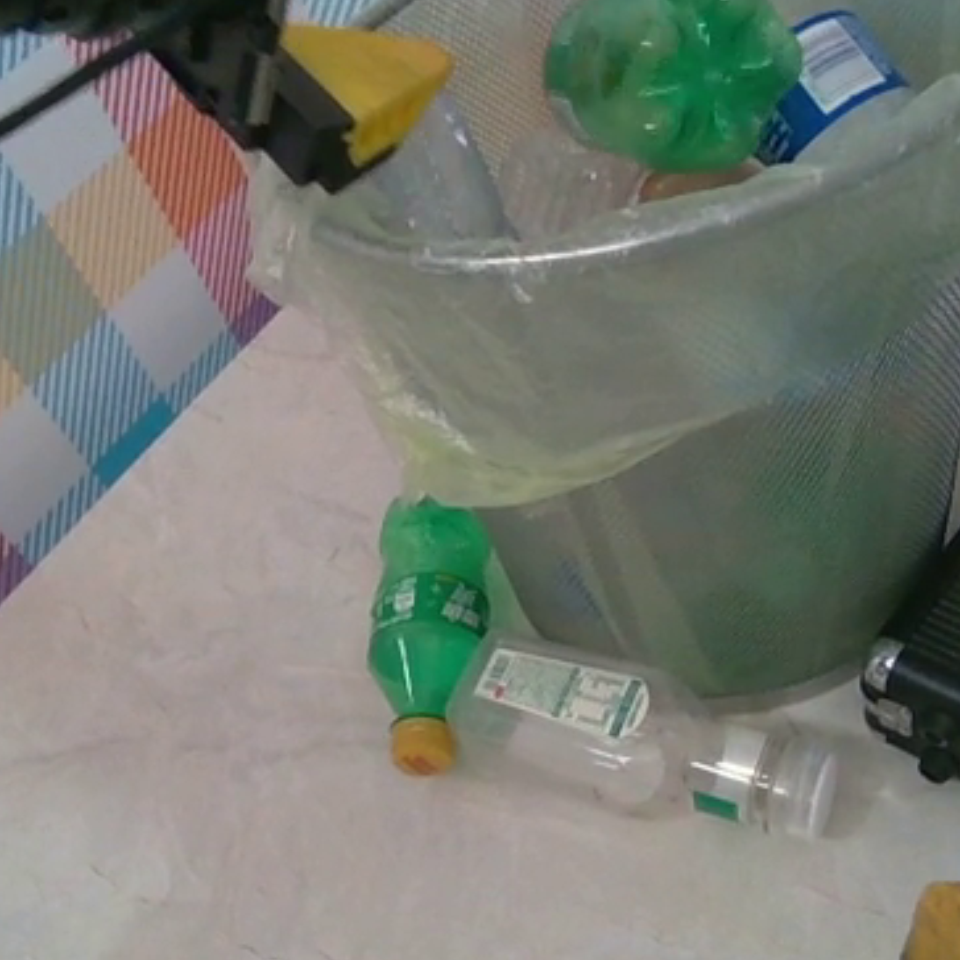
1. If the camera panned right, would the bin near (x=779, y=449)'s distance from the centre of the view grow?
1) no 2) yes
1
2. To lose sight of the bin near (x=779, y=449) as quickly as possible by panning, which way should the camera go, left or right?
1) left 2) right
1
